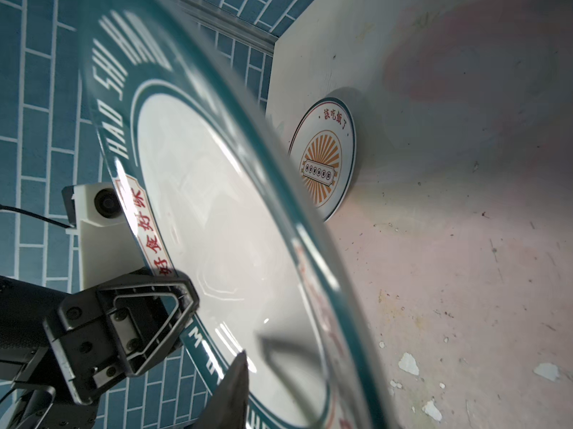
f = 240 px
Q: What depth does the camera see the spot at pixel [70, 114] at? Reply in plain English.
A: From the viewpoint of this photo, the spot at pixel [70, 114] is 50.3 cm away.
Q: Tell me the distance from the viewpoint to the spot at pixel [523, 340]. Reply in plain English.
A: Judging by eye, the spot at pixel [523, 340] is 15.8 cm from the camera.
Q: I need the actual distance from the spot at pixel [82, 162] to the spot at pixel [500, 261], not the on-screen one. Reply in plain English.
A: distance from the spot at pixel [82, 162] to the spot at pixel [500, 261] is roughly 69.3 cm
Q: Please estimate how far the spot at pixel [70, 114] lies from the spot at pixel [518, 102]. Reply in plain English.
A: distance from the spot at pixel [70, 114] to the spot at pixel [518, 102] is roughly 69.4 cm
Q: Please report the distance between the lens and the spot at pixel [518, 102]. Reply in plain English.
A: Judging by eye, the spot at pixel [518, 102] is 17.6 cm from the camera.
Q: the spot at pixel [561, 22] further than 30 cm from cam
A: No
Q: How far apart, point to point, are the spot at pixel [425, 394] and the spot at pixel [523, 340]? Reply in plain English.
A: Going straight from the spot at pixel [425, 394] to the spot at pixel [523, 340] covers 9.5 cm.
